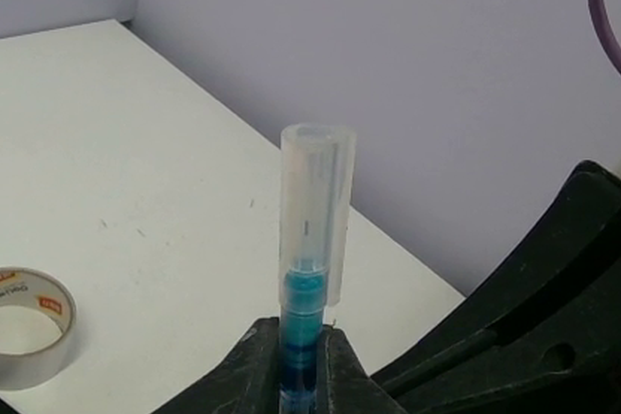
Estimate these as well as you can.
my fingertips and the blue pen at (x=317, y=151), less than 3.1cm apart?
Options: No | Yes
No
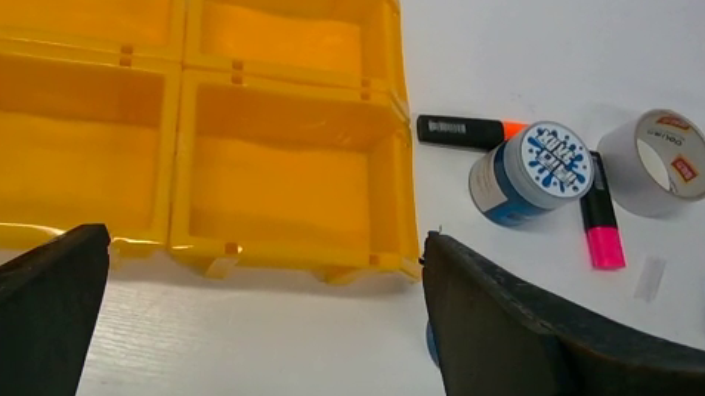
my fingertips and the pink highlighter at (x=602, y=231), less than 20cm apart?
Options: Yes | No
No
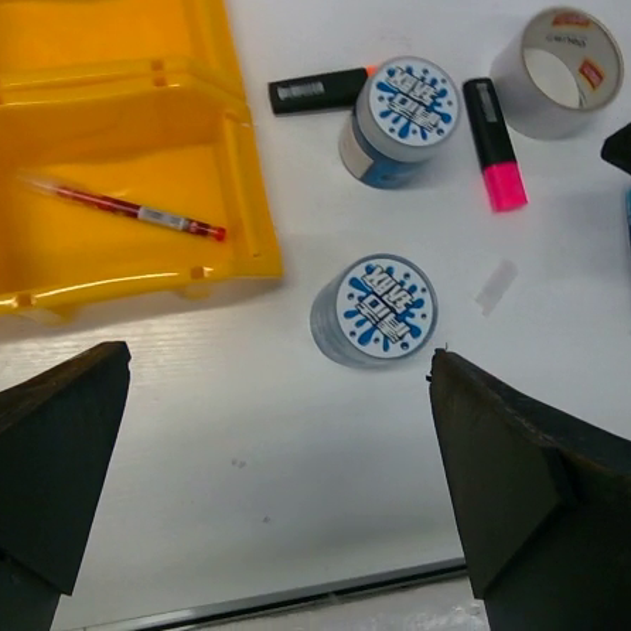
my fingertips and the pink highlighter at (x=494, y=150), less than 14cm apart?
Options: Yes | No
No
